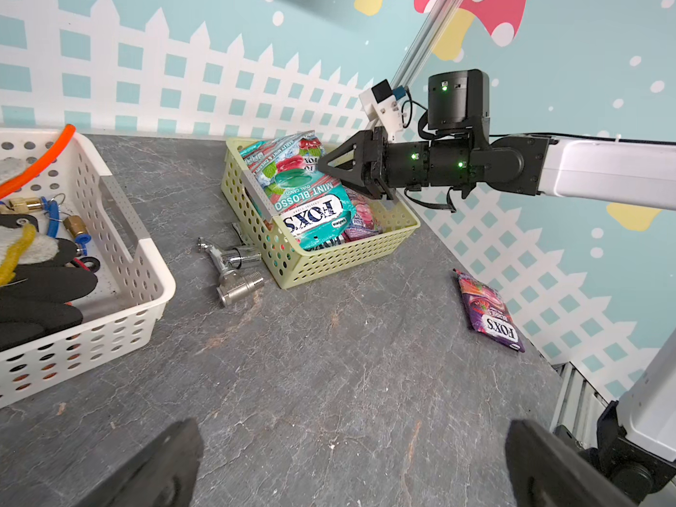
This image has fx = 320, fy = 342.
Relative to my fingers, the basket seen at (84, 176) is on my left.
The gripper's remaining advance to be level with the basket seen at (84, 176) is 269 mm.
